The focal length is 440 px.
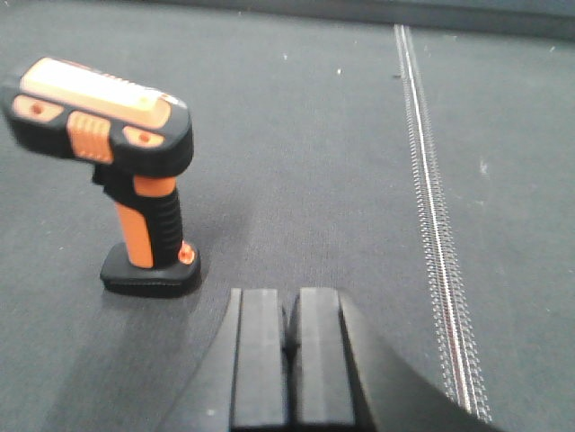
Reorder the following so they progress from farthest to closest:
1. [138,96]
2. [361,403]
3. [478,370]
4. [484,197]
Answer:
[484,197] → [478,370] → [138,96] → [361,403]

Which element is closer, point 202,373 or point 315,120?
point 202,373

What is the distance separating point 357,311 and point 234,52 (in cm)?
68.8

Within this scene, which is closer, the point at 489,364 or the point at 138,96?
the point at 138,96

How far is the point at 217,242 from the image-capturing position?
41.7 cm

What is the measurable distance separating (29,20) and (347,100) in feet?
1.928

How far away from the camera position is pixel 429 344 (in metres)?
0.345

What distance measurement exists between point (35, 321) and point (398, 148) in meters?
0.412

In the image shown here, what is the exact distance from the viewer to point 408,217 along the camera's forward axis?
0.451m

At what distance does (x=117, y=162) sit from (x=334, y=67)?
1.649 feet

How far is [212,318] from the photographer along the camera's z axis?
355 mm

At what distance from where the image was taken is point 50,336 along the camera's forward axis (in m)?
0.337

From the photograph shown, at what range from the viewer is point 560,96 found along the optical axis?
25.64 inches

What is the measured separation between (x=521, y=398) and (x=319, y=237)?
0.662ft

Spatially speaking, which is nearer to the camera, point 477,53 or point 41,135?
point 41,135

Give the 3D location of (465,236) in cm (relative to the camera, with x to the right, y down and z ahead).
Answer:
(17.0, 3.2, 43.4)

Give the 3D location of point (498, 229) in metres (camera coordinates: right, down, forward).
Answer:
(0.205, 0.026, 0.442)

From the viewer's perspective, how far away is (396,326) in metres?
0.356

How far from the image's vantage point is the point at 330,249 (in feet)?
1.362

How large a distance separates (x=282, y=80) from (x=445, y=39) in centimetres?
33.1

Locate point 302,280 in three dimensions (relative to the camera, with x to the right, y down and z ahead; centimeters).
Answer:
(1.1, 6.7, 38.7)

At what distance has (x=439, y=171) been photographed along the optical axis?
510mm

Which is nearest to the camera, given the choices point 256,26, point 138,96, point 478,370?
point 138,96
